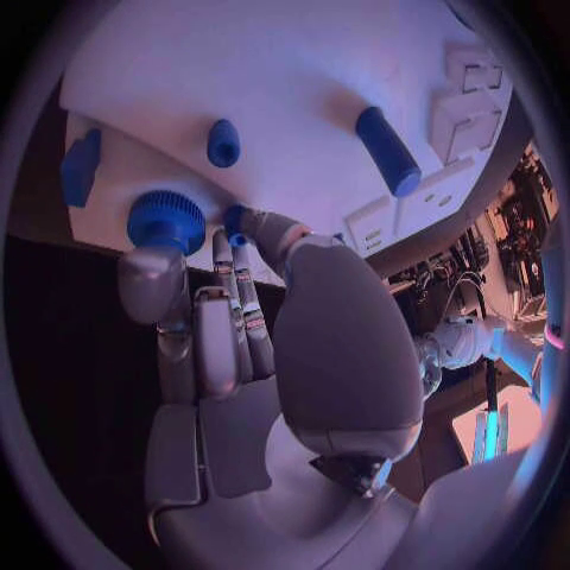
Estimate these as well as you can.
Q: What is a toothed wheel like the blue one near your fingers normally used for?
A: Transmitting rotation between moving parts
Q: Which is farther out, the blue peg at <222, 143> or point <318, 137>? Tell me briefly.
A: Point <318, 137>.
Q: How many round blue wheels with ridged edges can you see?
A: There is one round blue wheel with a ridged edge.
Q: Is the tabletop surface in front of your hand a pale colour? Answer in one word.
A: Yes
